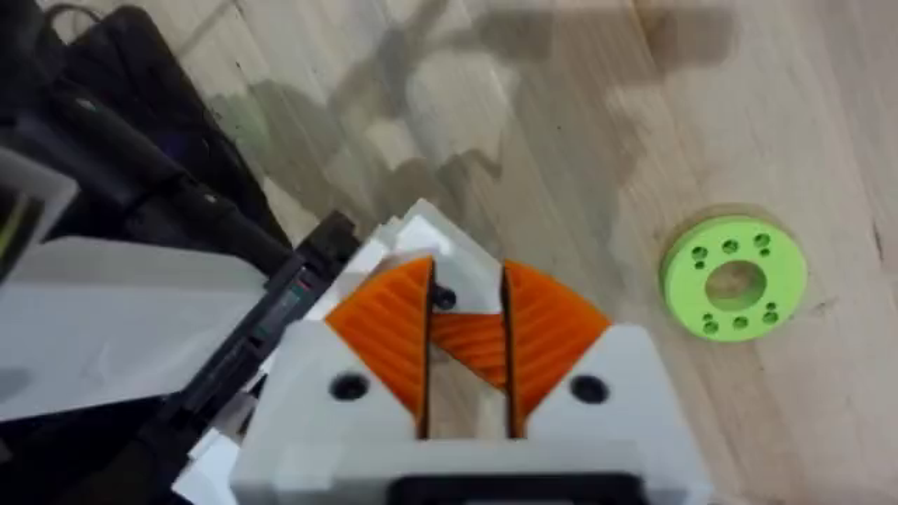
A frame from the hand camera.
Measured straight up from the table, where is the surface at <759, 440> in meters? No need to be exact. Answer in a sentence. It's 0.00 m up.
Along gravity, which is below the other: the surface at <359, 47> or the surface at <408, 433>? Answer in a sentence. The surface at <359, 47> is lower.
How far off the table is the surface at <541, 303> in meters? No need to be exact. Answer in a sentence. It's 0.25 m up.
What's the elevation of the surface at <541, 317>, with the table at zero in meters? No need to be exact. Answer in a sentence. It's 0.25 m up.
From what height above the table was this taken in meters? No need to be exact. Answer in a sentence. The camera is at 0.36 m.
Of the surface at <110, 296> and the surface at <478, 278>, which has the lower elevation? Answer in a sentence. The surface at <478, 278> is lower.
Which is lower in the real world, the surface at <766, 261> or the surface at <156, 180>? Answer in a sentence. It's the surface at <766, 261>.
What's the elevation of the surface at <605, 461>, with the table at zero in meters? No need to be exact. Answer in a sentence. Its height is 0.29 m.
